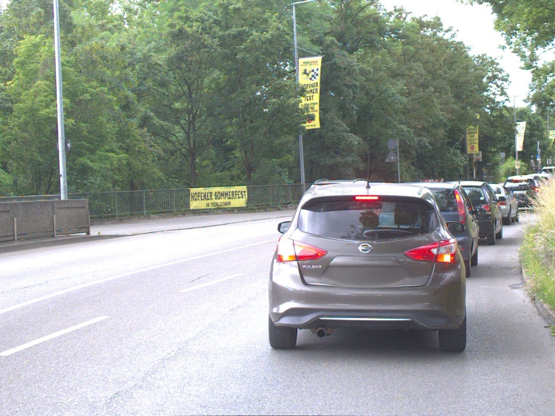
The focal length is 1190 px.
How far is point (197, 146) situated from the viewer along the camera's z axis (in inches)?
2260

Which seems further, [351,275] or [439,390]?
[351,275]

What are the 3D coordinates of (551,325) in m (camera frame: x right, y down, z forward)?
(2.93, 1.25, 12.77)

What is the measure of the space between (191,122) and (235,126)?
89.7 inches

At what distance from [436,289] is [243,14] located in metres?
49.2

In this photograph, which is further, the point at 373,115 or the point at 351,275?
the point at 373,115

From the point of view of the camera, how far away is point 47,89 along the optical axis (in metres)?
41.9

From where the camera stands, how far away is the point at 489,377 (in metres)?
9.56

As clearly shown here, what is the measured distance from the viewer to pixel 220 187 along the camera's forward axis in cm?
5212

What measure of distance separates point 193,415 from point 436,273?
2.99 metres

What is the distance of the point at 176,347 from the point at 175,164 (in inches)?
1833

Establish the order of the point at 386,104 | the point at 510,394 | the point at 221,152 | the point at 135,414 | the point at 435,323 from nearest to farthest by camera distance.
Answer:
the point at 135,414 < the point at 510,394 < the point at 435,323 < the point at 221,152 < the point at 386,104

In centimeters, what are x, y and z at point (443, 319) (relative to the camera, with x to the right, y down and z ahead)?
(140, 93, 1006)

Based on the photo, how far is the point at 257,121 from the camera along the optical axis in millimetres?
57042

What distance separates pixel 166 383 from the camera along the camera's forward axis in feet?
29.9

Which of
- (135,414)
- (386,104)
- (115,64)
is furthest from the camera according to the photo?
(386,104)

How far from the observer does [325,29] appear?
210ft

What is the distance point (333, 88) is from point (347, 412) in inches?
2335

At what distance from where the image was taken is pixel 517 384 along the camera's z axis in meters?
9.13

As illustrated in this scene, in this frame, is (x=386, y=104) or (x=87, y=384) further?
(x=386, y=104)

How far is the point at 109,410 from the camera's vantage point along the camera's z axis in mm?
8012

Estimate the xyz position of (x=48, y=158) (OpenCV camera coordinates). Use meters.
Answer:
(-8.21, -1.77, 42.55)

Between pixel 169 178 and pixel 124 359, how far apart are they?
48.5 m
